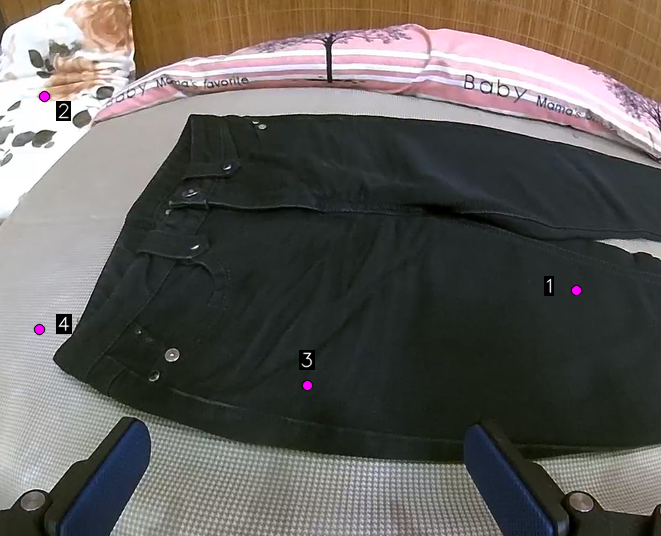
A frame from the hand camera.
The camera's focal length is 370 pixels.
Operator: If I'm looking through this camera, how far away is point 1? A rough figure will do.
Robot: around 262 mm
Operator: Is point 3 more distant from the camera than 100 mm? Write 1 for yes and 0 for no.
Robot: 1
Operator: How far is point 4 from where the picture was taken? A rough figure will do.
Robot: around 241 mm
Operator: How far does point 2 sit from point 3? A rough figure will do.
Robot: around 776 mm
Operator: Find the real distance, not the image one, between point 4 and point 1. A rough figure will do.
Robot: around 451 mm
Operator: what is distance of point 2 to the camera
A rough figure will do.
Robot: around 533 mm
